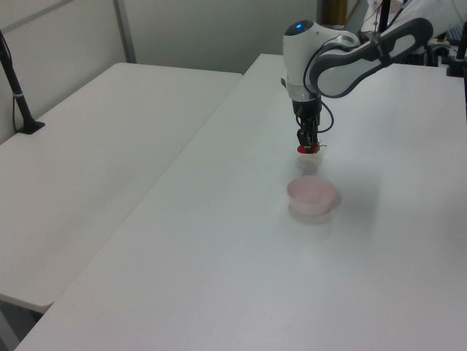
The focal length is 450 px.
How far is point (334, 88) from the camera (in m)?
0.956
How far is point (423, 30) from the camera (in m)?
0.863
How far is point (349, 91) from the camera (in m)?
0.969
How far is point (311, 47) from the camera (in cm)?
101.4
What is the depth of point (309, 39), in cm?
100.1
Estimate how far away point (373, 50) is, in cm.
89.9
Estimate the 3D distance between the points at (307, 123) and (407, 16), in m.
0.363
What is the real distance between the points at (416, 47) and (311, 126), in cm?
35.5
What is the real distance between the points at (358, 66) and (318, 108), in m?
0.223
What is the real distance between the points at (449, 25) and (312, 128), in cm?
40.8
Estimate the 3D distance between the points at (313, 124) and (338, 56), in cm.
26.0
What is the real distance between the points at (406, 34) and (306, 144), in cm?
39.6
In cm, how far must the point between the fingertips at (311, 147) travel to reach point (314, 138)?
2.6
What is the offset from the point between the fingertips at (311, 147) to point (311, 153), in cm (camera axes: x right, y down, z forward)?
-0.6, 1.7, -2.1
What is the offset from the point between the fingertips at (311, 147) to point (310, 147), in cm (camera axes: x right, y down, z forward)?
-1.1, 0.2, -3.9
